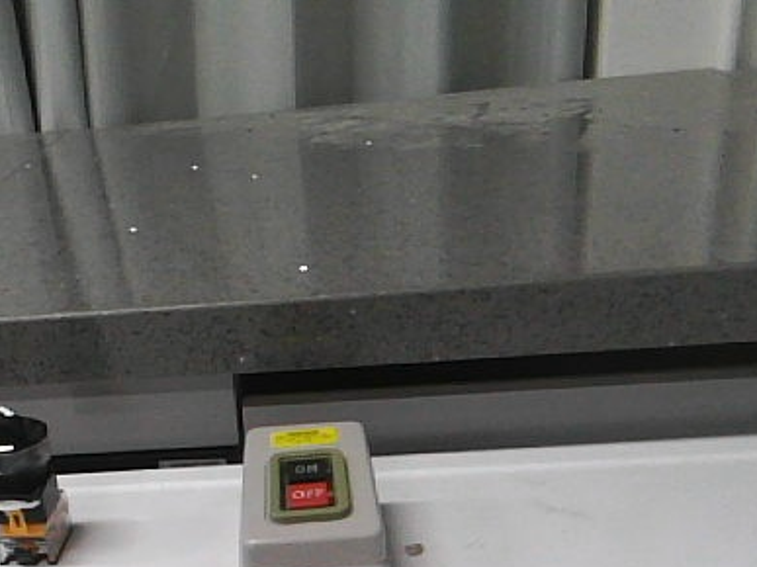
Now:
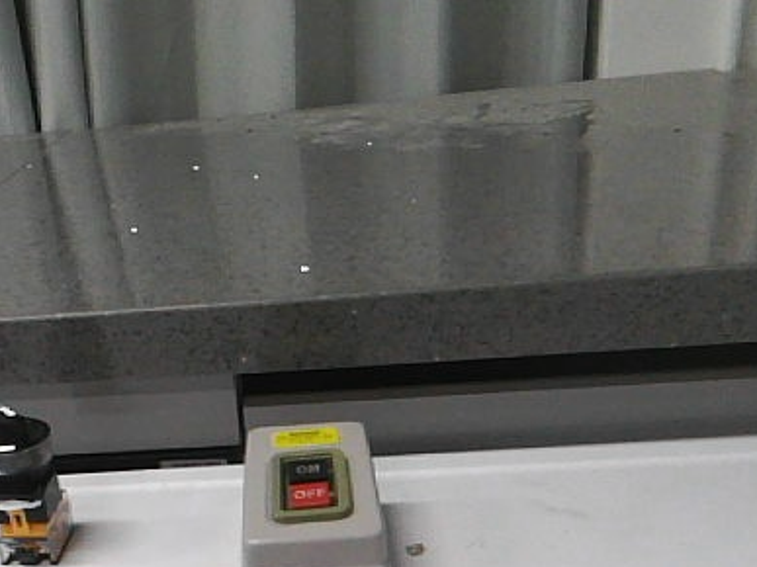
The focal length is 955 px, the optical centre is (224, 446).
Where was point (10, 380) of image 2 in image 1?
[9, 380]
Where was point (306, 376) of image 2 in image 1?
[304, 376]
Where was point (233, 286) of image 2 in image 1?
[232, 286]
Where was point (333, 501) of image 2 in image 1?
[332, 501]
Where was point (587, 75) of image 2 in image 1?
[587, 74]
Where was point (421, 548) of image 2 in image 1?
[420, 548]
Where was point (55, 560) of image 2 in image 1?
[54, 560]
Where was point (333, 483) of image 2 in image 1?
[332, 483]
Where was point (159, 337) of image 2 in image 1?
[157, 337]
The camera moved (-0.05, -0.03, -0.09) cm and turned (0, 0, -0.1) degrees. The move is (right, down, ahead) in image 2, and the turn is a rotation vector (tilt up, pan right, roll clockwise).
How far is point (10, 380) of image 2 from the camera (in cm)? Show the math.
In image 1: (9, 380)
Lens distortion: small
Corrected for the turn = (9, 380) rotated by (0, 0, 0.1) degrees = (9, 380)
Parallax in x = 9 - 10 = -1 px, too small to triangulate
Depth by eye ≈ 51.0 cm
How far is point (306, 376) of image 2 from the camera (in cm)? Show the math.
In image 1: (304, 376)
Lens distortion: small
Corrected for the turn = (304, 376) rotated by (0, 0, 0.1) degrees = (304, 376)
Parallax in x = 304 - 306 = -2 px, too small to triangulate
Depth by eye ≈ 51.0 cm
